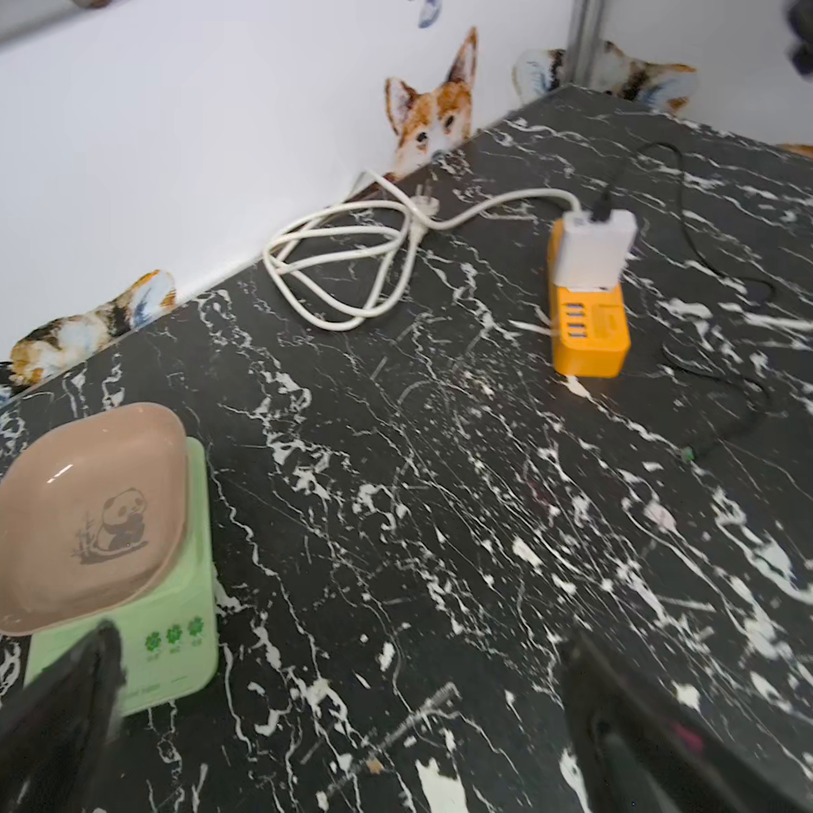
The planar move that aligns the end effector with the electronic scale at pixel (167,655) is 11.1 centimeters left and 18.3 centimeters down.
